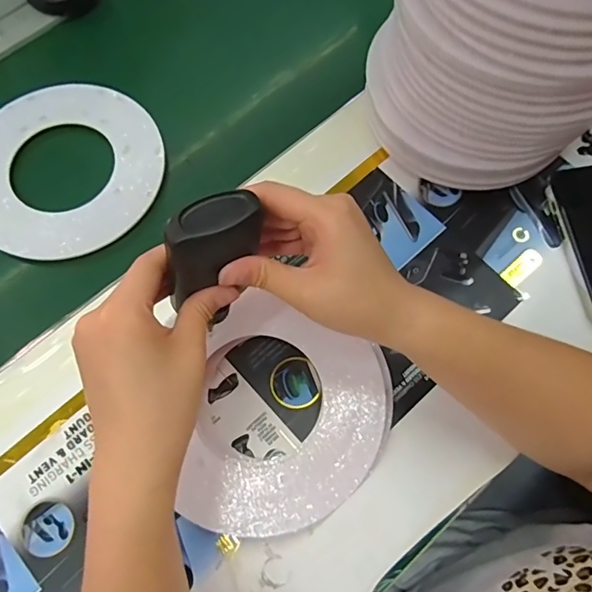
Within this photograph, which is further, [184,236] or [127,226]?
[127,226]

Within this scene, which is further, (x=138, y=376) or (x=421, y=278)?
(x=421, y=278)

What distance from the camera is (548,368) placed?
0.333m

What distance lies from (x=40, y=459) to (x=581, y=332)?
470 mm

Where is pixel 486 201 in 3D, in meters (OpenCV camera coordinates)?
(0.181, -0.088, 0.469)

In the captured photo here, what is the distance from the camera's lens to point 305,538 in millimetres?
364

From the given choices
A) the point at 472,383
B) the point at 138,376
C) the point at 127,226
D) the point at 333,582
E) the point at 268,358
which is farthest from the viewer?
the point at 127,226

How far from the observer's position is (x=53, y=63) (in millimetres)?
572

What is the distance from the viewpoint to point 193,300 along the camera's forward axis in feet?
0.940

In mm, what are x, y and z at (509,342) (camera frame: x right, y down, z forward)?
(148, 33, 334)

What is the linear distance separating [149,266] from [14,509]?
0.828 feet

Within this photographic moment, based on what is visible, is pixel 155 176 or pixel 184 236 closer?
pixel 184 236

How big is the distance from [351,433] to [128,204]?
0.297m

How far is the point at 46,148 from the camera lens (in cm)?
49.5

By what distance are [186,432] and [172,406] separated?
18 mm

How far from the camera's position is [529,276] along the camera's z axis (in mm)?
450

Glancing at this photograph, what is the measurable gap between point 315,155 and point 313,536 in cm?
34.3

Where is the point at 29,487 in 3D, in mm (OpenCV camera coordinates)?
(-211, 153, 376)

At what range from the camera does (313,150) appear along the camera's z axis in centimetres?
48.0

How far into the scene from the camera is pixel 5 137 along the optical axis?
1.608 ft

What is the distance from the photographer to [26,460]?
384mm

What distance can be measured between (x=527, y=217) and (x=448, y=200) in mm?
74

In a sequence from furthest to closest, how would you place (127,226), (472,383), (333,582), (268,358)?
(127,226) > (268,358) > (333,582) > (472,383)
